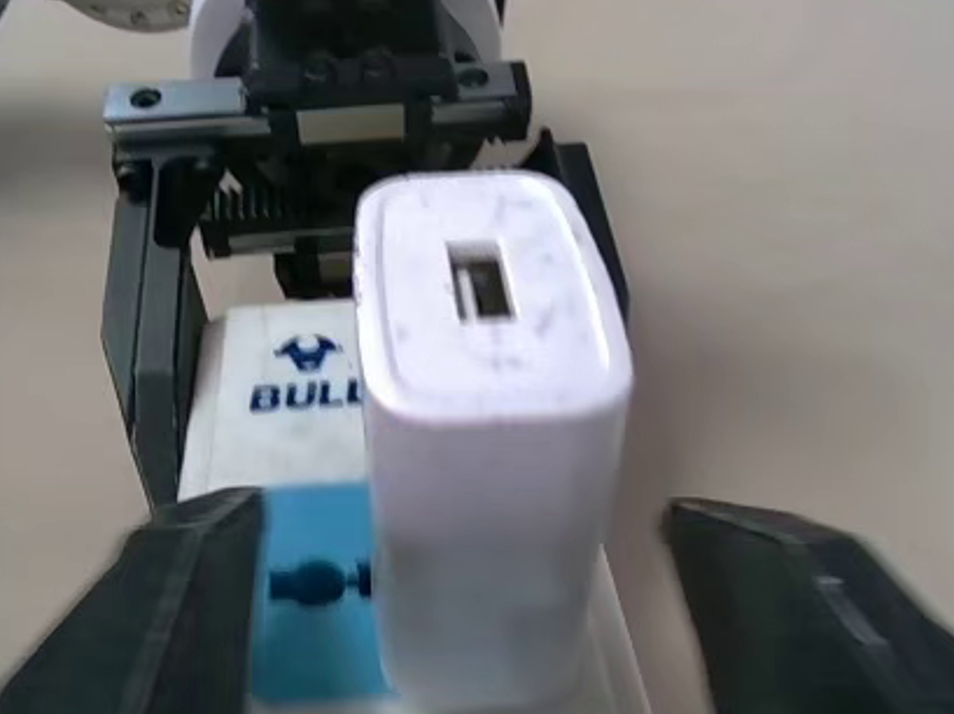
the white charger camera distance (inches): 3.2
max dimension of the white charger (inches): 2.4
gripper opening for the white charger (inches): 0.9
